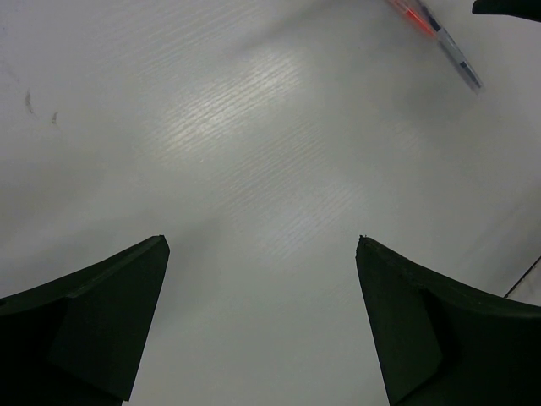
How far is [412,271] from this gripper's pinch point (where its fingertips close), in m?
0.069

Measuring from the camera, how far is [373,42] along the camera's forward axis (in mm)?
322

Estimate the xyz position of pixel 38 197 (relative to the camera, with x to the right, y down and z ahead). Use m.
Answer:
(-0.160, -0.004, 0.223)

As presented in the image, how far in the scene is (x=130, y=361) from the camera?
0.373 feet

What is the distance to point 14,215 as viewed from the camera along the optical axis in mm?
219

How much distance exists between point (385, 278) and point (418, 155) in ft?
0.961

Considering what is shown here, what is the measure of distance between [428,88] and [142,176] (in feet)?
1.011

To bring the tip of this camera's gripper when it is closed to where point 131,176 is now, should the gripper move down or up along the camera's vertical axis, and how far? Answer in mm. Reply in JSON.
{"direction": "up", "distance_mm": 39}

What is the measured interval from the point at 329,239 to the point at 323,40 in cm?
18.7

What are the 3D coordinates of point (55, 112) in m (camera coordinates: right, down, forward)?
(-0.147, -0.062, 0.221)

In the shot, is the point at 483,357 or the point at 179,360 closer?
the point at 483,357

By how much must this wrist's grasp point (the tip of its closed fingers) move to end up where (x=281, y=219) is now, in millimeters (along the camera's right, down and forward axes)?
(14, -4, 155)

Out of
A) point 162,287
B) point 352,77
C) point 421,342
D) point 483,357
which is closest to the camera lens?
point 483,357

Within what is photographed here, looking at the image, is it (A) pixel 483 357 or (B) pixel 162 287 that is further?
(B) pixel 162 287

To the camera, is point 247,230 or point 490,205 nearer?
point 247,230

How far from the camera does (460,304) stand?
2.83 inches

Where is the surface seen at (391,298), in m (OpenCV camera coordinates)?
(0.037, 0.030, 0.105)

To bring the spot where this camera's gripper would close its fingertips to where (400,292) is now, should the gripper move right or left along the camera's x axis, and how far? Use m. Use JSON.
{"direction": "right", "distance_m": 0.044}

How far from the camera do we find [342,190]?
32.8 centimetres

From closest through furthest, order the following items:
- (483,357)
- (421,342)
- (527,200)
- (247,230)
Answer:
(483,357) < (421,342) < (247,230) < (527,200)

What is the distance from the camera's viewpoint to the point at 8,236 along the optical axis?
0.718ft

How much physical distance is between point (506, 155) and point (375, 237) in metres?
0.235

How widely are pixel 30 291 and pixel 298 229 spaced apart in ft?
0.796

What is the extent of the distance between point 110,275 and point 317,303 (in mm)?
262

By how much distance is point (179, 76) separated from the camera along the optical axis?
0.252 metres

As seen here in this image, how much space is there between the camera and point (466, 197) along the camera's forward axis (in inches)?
16.09

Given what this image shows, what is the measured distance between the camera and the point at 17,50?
20.9 cm
